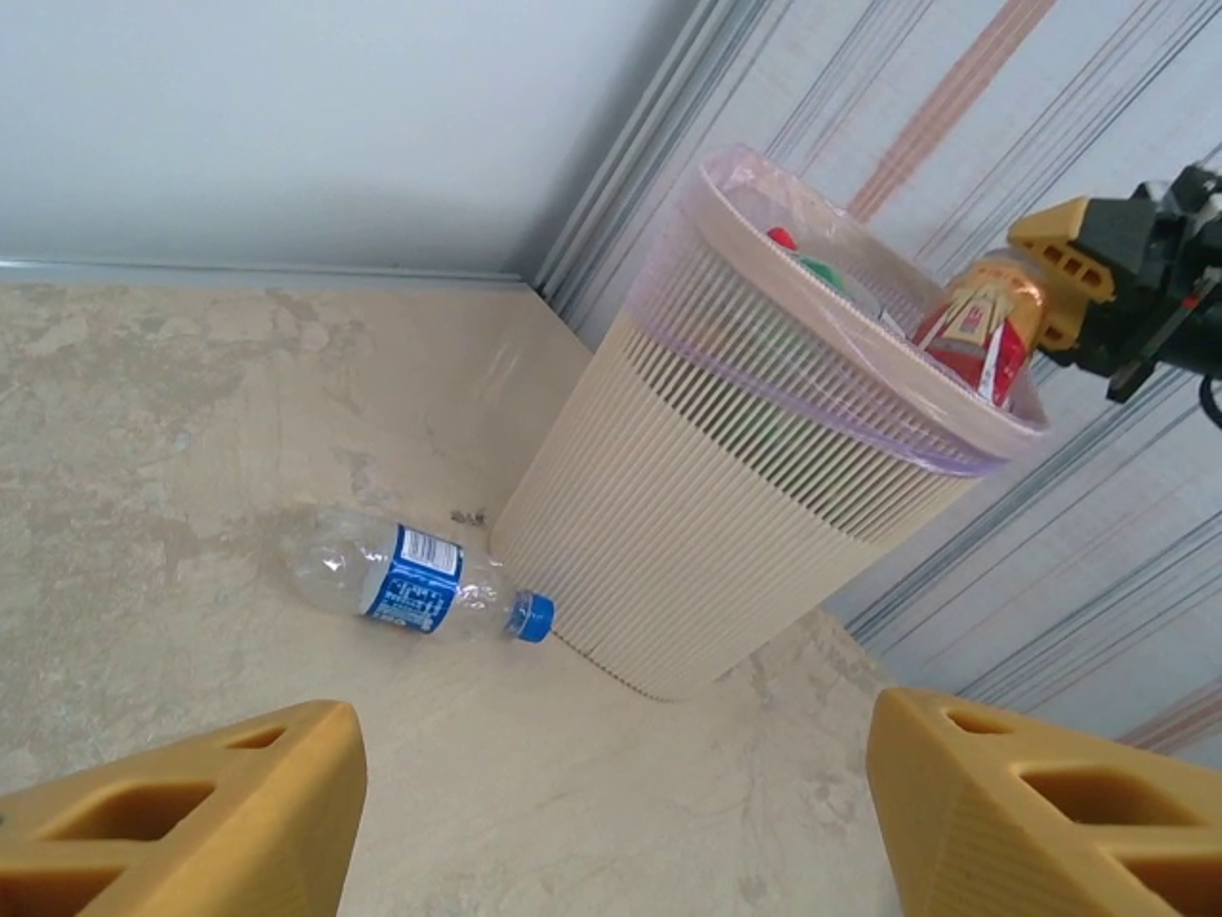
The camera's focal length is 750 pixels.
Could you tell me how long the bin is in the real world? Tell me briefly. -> 0.369 m, roughly.
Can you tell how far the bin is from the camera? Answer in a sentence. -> It's roughly 0.429 m from the lens.
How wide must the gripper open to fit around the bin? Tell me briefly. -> 0.205 m, roughly.
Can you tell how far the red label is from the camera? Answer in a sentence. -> I'd say 0.389 m.
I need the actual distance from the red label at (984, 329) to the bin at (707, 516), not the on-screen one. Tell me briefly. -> ~0.178 m
